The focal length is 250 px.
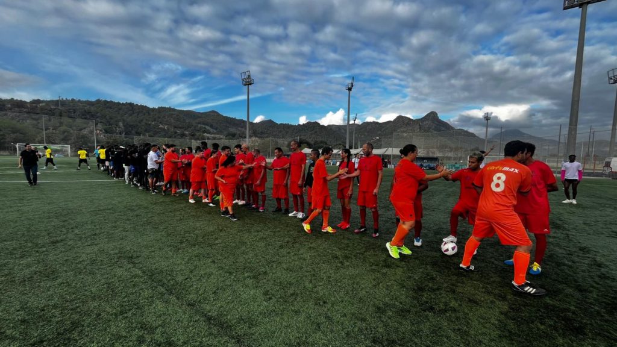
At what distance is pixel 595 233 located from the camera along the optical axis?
5.81m

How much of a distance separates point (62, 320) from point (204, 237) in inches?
103

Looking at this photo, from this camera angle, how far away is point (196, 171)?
324 inches

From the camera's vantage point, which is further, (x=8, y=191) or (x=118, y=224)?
(x=8, y=191)

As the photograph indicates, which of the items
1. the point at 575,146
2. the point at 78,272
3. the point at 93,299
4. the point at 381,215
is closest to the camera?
the point at 93,299

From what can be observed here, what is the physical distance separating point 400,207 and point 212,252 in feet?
10.7

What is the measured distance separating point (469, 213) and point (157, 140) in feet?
162

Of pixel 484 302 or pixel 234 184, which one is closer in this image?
pixel 484 302

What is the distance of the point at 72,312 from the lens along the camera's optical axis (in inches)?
103

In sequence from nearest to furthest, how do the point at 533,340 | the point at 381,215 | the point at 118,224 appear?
the point at 533,340, the point at 118,224, the point at 381,215

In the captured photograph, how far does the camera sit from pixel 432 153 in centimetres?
3791

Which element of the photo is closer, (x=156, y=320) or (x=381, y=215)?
(x=156, y=320)

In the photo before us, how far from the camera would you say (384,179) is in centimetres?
1875

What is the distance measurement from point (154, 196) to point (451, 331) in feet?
32.5

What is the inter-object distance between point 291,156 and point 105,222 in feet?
15.4

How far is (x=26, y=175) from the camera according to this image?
10789 millimetres

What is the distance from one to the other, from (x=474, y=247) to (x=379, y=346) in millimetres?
2223

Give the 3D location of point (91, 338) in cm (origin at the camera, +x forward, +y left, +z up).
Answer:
(227, 195, -148)

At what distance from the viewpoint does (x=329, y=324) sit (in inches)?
99.4

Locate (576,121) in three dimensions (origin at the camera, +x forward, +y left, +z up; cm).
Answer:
(2239, -2381, 463)

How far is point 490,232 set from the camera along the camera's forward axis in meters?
3.46

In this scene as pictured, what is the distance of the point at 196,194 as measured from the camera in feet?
33.2

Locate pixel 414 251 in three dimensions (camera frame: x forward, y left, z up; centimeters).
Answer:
(457, -192, -142)
